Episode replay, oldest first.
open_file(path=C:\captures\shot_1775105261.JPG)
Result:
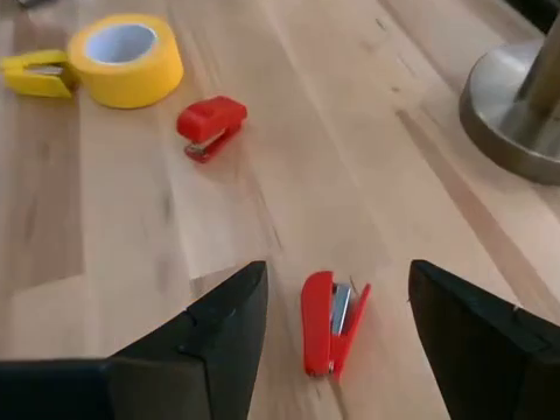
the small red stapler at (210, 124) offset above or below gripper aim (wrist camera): 2.9 cm up.
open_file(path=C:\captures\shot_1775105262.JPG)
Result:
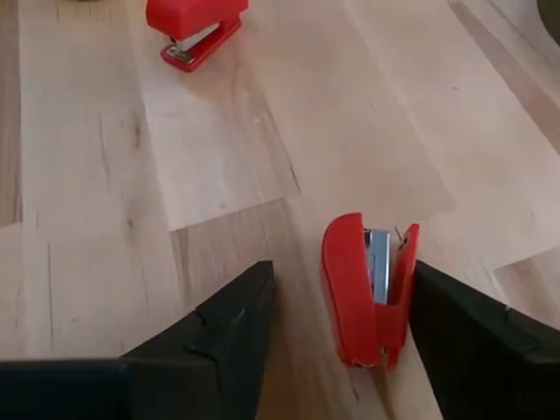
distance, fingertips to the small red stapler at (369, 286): 1.6 cm.
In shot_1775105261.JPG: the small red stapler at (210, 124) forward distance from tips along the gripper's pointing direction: 10.0 cm.
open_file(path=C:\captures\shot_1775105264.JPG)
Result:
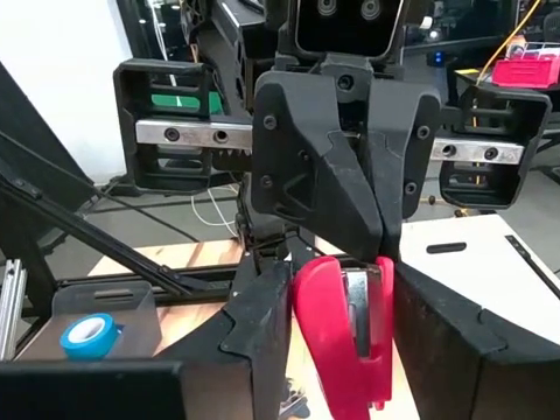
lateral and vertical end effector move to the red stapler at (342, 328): 0.2 cm to the left; 0.6 cm down.
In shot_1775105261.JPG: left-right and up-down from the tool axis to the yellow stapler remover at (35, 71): 17.4 cm to the left; 5.4 cm up.
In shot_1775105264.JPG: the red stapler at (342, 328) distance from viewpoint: 9.5 cm.
